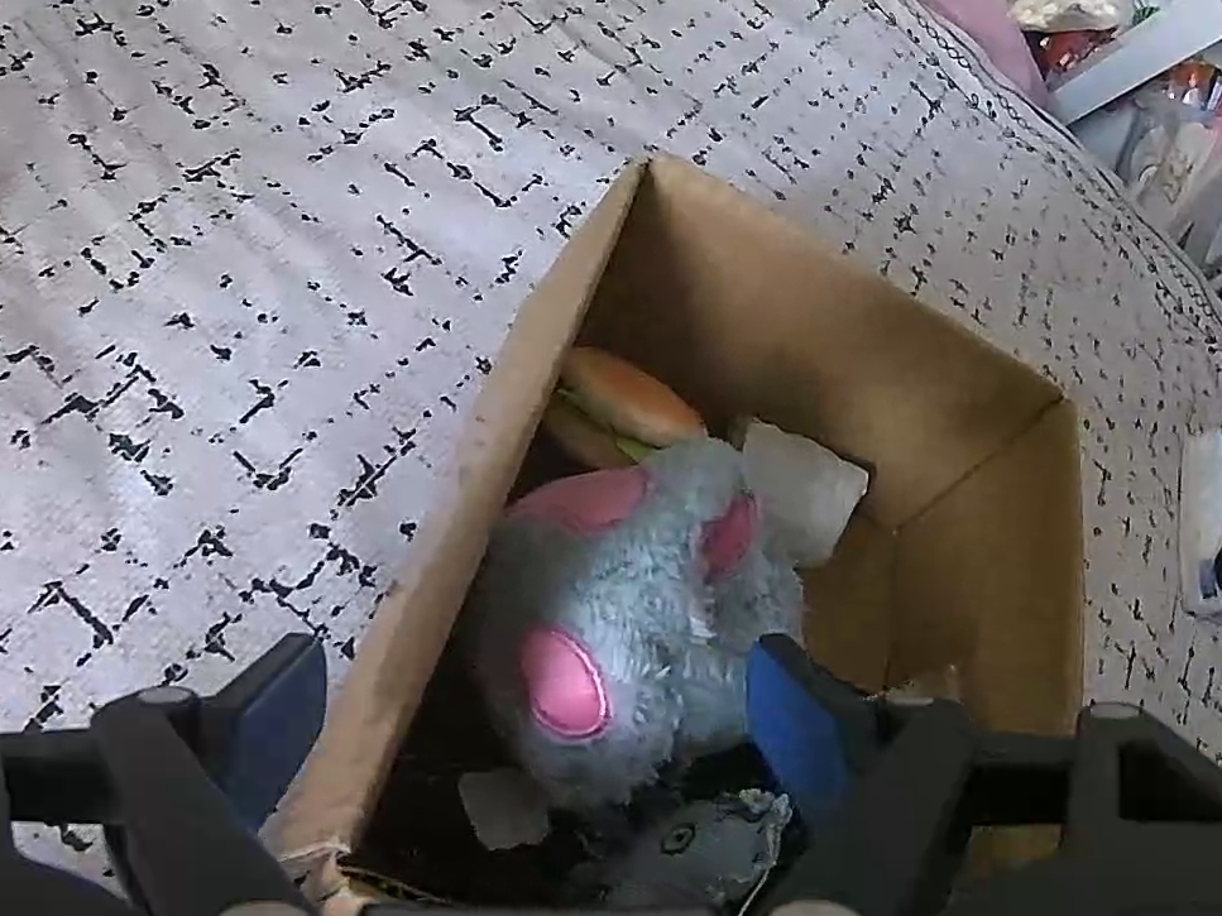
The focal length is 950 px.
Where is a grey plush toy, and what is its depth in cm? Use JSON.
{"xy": [623, 596], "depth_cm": 19.4}
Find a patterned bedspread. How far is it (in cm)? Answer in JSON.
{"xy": [47, 363], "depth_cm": 24.8}
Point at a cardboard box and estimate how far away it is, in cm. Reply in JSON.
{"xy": [953, 585], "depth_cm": 27.7}
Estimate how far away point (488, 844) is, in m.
0.207
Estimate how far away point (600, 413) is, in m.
0.254
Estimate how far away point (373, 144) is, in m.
0.340
